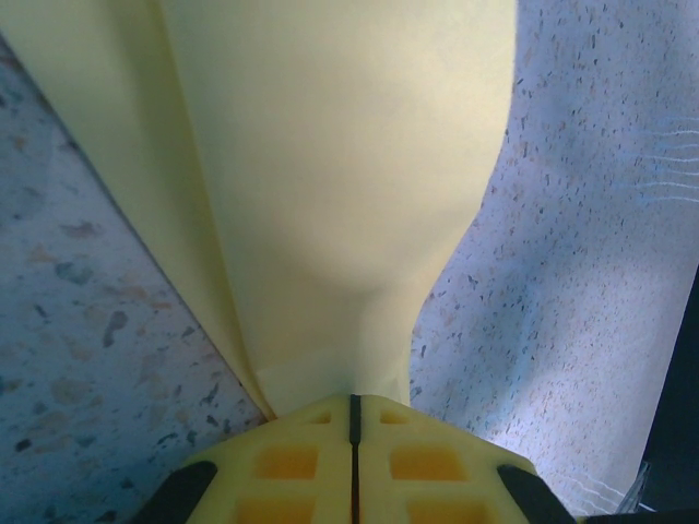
From this vantage point, how far off is the folded paper at (340, 164)?
A: 7.6 cm B: 3.8 cm
A
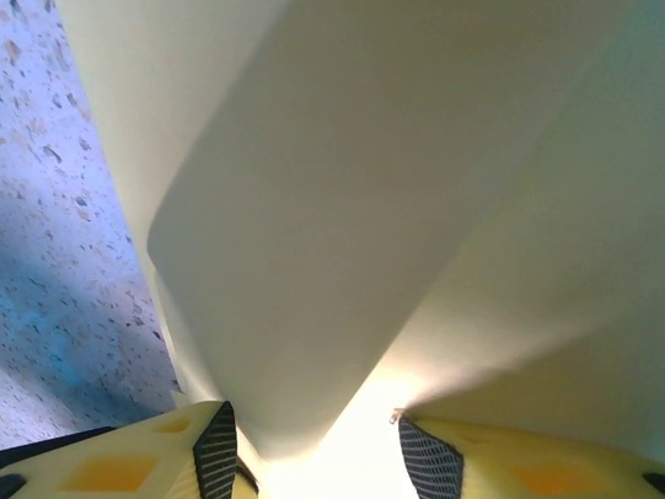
From this vantage point, how far off is the paper at (334, 192)?
A: 3.7 cm B: 6.8 cm C: 12.8 cm
B
